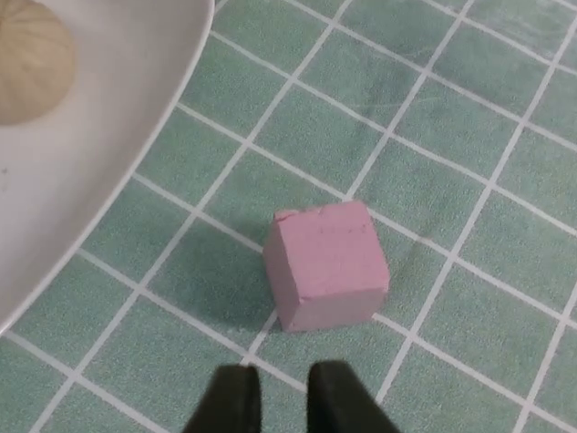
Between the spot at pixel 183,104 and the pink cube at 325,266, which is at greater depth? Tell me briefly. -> The spot at pixel 183,104 is further away.
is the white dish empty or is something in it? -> Not empty, something's in it
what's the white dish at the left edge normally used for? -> It's normally used for holding or serving food.
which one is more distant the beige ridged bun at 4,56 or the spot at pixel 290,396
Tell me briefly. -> the beige ridged bun at 4,56
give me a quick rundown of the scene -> A pink block sits on a green surface marked with a grid of white lines. Part of a white dish holding a beige, rounded, ridged item is at the upper left. Dark gripper fingers show at the bottom edge.
